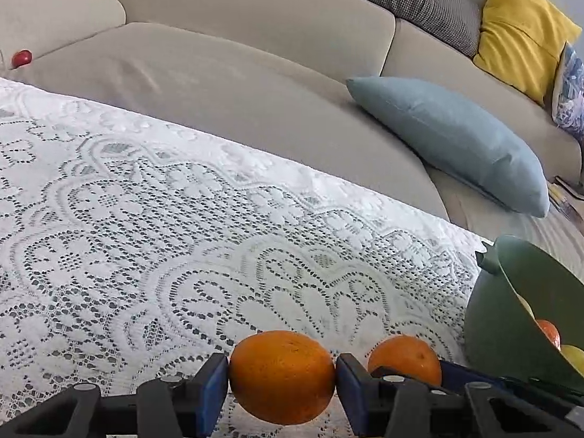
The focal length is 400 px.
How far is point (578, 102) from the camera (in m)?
1.115
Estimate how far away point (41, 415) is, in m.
0.075
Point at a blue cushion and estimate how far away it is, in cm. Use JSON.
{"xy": [447, 130], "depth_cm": 65.4}
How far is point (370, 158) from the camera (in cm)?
57.8
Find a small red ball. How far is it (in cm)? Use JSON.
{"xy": [23, 59], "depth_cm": 45.5}
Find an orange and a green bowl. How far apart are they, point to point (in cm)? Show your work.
Orange: pixel (279, 372), depth ≈ 13.6 cm
Green bowl: pixel (503, 341), depth ≈ 24.0 cm
Gap in the image plane ≈ 15.3 cm
Depth gap = 24.0 − 13.6 = 10.4 cm
Distance = √(gap in the image plane² + depth gap²) = √(15.3² + 10.4²) = 18.5 cm
